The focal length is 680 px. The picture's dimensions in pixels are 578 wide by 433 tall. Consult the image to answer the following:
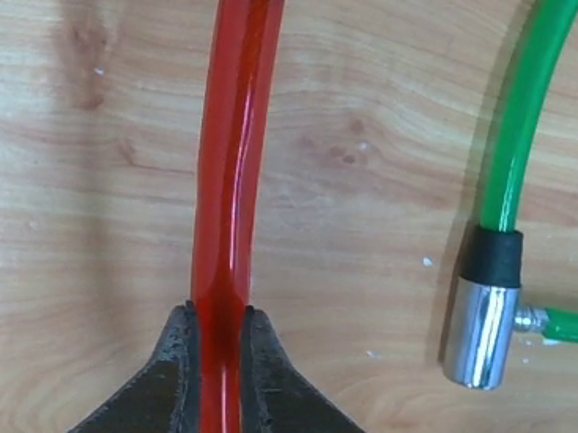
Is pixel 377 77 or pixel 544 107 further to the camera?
pixel 544 107

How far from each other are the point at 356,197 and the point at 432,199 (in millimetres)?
30

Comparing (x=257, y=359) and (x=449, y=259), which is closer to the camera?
(x=257, y=359)

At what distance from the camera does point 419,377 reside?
26.5 cm

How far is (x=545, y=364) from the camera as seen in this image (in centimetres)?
28.4

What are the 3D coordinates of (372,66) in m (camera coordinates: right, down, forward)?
(0.027, -0.050, 0.235)

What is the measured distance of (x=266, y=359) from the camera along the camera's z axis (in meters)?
0.115

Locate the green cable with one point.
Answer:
[540,60]

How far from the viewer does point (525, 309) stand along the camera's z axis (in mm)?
257

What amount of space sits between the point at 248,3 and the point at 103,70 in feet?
0.320

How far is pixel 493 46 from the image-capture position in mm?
248

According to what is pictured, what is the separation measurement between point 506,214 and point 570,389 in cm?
9.5

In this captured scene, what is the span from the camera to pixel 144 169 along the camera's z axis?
0.216 m

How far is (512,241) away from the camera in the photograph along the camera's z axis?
0.245 meters

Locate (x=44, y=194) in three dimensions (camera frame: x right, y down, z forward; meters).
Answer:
(-0.076, -0.007, 0.206)

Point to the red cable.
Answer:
[237,144]

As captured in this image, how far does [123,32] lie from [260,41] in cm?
9.7

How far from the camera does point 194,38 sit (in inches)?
8.40

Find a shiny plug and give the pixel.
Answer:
(484, 328)

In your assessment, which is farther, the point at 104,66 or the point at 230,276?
the point at 104,66
